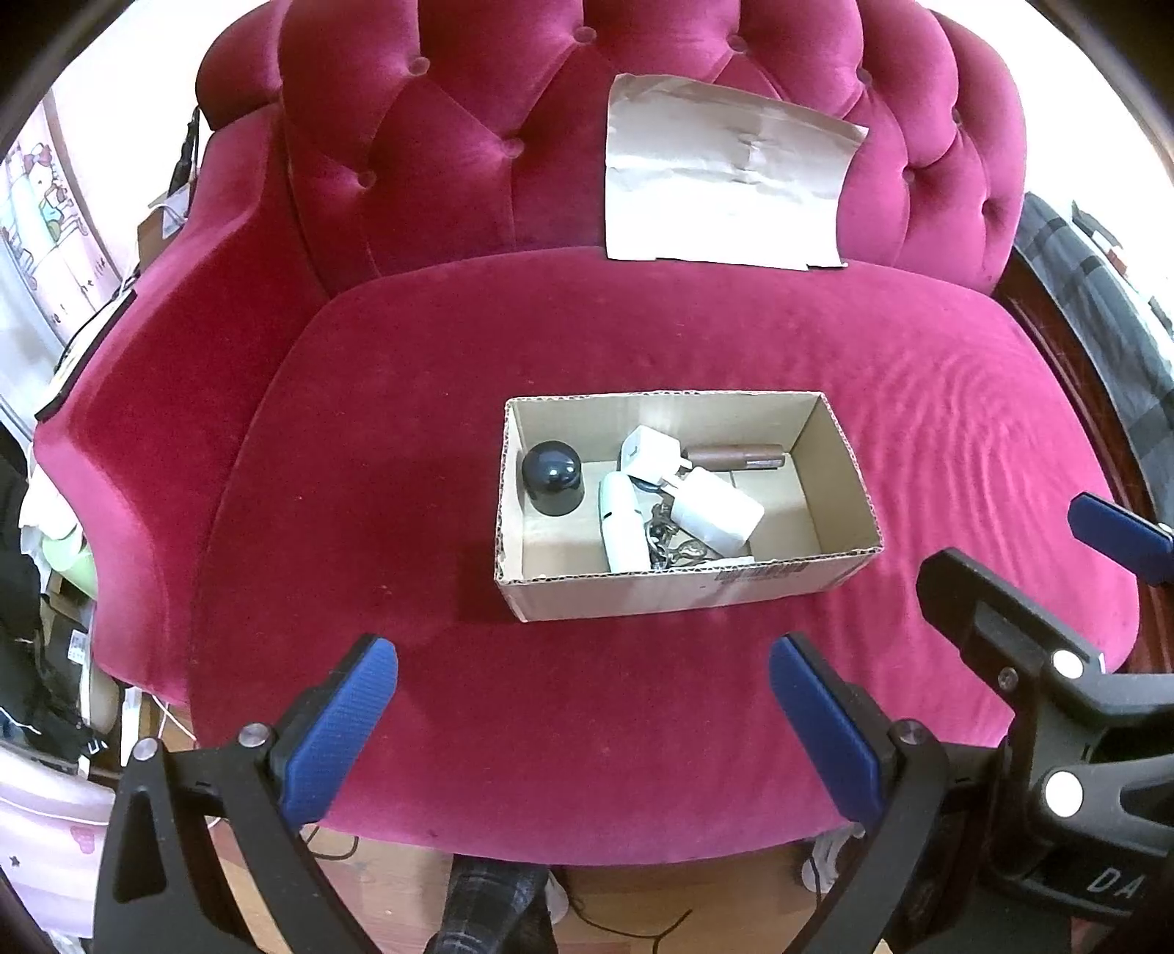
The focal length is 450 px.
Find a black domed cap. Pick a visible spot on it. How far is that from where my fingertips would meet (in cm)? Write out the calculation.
Where the fingertips would meet: pixel (578, 625), depth ≈ 13.1 cm
Black domed cap: pixel (551, 478), depth ≈ 27.8 cm
Forward = object depth − fingertip depth = 27.8 − 13.1 = 14.7 cm
Right of the fingertips ≈ -1.7 cm
Down from the fingertips ≈ -5.3 cm
Total distance = √(forward² + right² + down²) = √(14.7² + (-1.7)² + (-5.3)²) = 15.7 cm
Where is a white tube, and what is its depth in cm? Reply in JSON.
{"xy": [622, 531], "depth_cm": 27.4}
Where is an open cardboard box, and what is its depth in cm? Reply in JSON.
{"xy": [851, 470], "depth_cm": 23.9}
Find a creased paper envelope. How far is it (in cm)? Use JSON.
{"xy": [723, 183], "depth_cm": 41.1}
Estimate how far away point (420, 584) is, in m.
0.286
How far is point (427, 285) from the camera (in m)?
0.459
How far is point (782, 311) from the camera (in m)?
0.403
